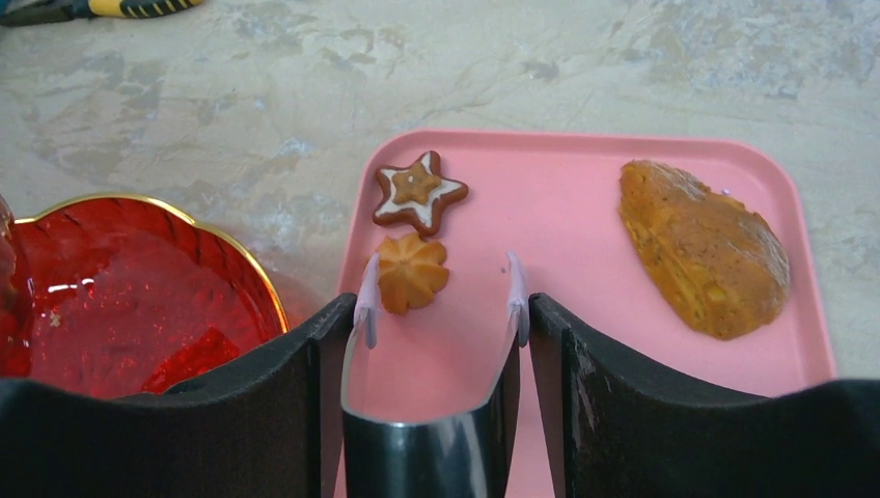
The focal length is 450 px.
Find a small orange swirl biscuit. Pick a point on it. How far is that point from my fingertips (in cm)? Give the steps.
Where the fingertips would meet: pixel (443, 302), depth: about 15.0 cm
Small orange swirl biscuit: pixel (412, 272), depth: about 22.2 cm
Ahead = object depth - fingertip depth = 22.2 - 15.0 = 7.2 cm
Right of the fingertips: about -1.6 cm
Down from the fingertips: about -0.7 cm
Total distance = sqrt(ahead^2 + right^2 + down^2) = sqrt(7.2^2 + (-1.6)^2 + (-0.7)^2) = 7.4 cm
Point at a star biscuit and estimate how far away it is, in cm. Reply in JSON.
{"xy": [418, 192], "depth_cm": 23.6}
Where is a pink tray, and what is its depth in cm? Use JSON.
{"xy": [581, 197], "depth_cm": 24.0}
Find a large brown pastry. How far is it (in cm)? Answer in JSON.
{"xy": [700, 249], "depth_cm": 19.8}
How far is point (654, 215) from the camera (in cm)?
21.5
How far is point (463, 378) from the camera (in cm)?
20.9
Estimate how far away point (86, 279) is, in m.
0.235
